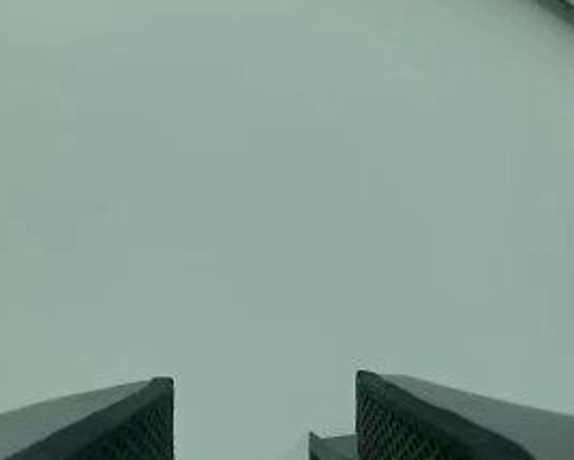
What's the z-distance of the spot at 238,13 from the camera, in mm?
460
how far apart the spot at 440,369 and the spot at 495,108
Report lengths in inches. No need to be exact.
20
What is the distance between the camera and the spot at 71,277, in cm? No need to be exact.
28
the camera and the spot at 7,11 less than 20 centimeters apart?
no
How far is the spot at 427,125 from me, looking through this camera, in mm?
475
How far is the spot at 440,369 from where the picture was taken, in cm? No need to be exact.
37
